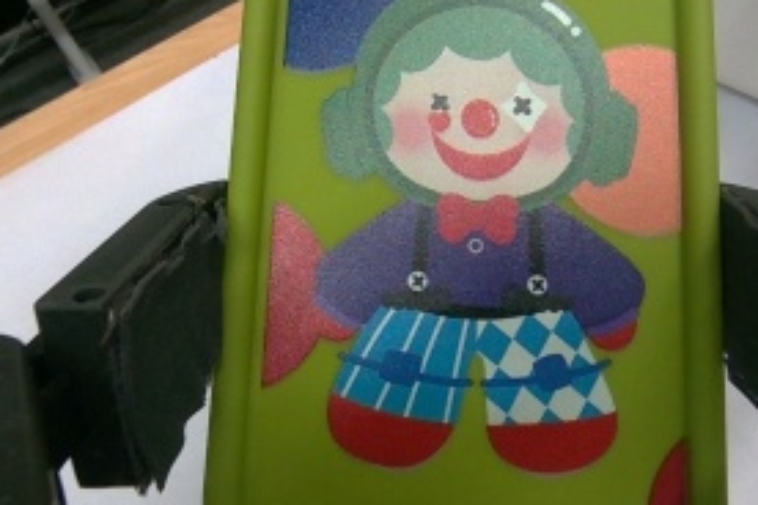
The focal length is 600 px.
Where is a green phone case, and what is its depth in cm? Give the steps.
Position in the image: (471, 380)
Edge pixels: (232, 197), (715, 197)
Span in pixels = 715 - 232 = 483 px
Real span ≈ 6.8 cm
Depth = focal length × real span / span in pixels = 600 × 6.8 / 483 = 8.4 cm
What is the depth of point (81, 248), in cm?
31.1
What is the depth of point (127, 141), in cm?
36.6
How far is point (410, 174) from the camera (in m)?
0.086
